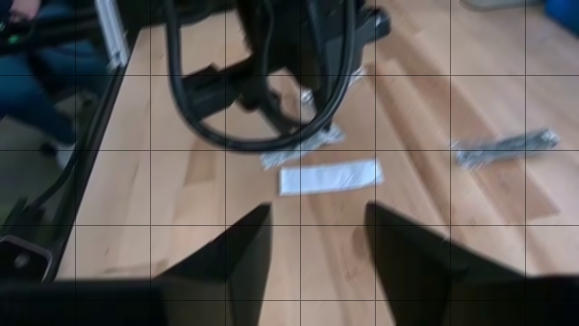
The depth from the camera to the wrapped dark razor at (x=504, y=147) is 10.0 in.
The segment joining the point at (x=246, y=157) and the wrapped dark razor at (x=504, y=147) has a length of 9.2 in.
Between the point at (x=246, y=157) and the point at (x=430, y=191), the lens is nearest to the point at (x=430, y=191).
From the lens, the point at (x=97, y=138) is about 13.2 in away.
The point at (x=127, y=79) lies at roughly 15.9 in from the camera.
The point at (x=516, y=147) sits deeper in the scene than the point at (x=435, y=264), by 7.4 in.
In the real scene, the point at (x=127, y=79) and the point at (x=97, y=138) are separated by 4.4 in, point to point.
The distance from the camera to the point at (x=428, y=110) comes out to 12.0 in.
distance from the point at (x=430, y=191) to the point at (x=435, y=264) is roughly 8.0 in
